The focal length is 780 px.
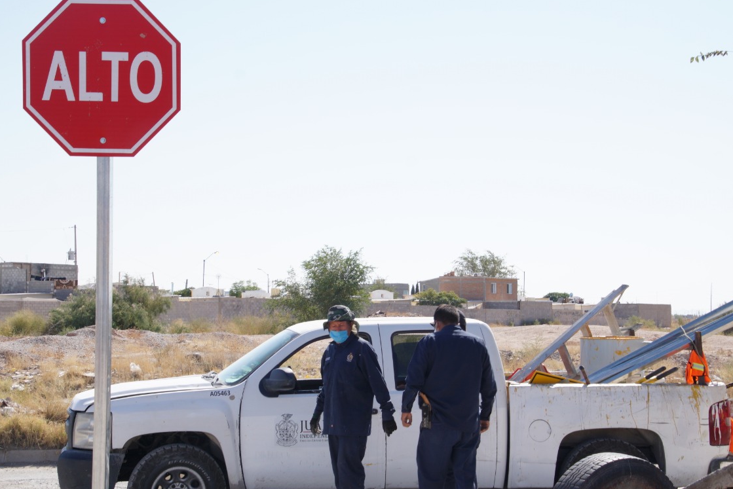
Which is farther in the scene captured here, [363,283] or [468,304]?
[468,304]

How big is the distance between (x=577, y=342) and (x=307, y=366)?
71.0 ft

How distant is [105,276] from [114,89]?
80cm

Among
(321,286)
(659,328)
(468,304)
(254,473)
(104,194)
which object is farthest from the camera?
(468,304)

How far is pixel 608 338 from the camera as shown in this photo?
9126mm

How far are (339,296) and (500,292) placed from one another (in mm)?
43906

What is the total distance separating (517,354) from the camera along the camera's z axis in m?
24.3

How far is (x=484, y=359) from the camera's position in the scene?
622cm

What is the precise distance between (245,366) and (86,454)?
5.12 ft

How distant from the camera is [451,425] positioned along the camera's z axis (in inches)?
236

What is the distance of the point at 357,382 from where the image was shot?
6.42 metres

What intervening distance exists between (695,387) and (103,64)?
609 cm

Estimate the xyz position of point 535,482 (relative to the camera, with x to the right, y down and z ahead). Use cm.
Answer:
(150, 211, 697)

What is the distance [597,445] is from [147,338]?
1048 inches

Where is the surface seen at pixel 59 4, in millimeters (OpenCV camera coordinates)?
(-1282, -1002, 3258)

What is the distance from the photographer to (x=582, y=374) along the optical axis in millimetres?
7551

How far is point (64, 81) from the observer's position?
3.25 metres

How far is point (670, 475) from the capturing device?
23.3 ft

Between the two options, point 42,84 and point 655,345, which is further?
point 655,345

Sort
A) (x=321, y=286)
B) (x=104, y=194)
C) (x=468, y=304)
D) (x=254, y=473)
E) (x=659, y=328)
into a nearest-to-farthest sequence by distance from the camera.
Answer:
(x=104, y=194)
(x=254, y=473)
(x=321, y=286)
(x=659, y=328)
(x=468, y=304)

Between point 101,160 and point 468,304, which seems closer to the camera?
point 101,160

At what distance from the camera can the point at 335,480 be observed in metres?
6.57

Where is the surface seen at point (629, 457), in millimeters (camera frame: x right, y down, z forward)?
(1563, 1265, 4684)
